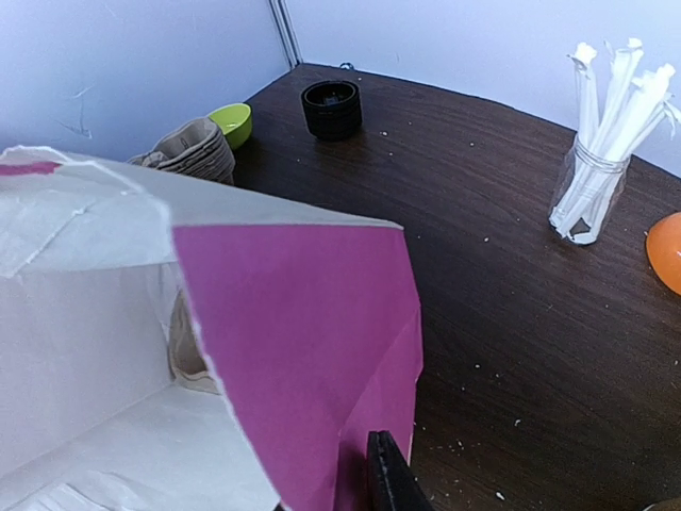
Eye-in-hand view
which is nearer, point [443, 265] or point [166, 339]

point [166, 339]

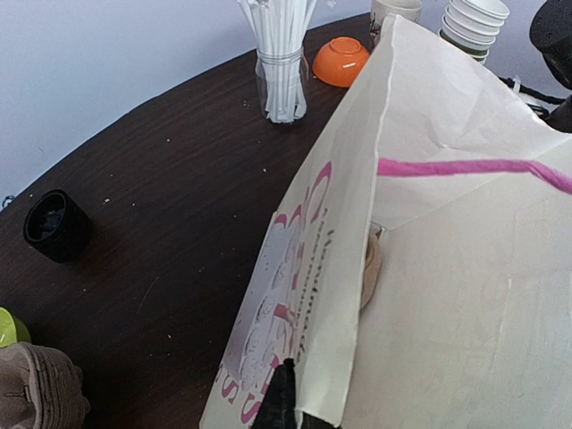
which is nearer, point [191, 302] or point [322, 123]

point [191, 302]

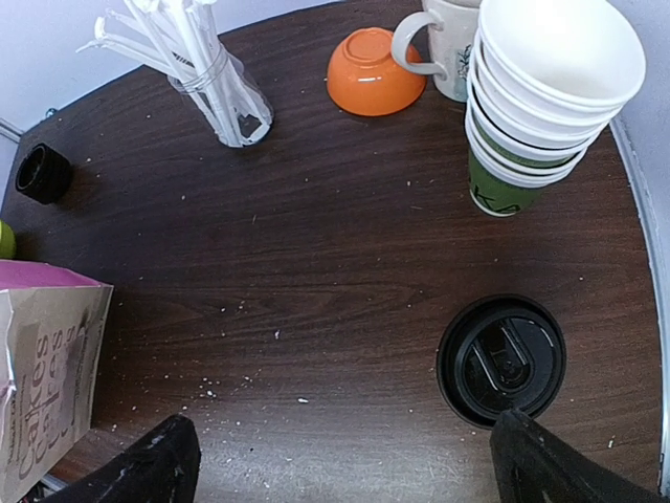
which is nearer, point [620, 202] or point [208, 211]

point [620, 202]

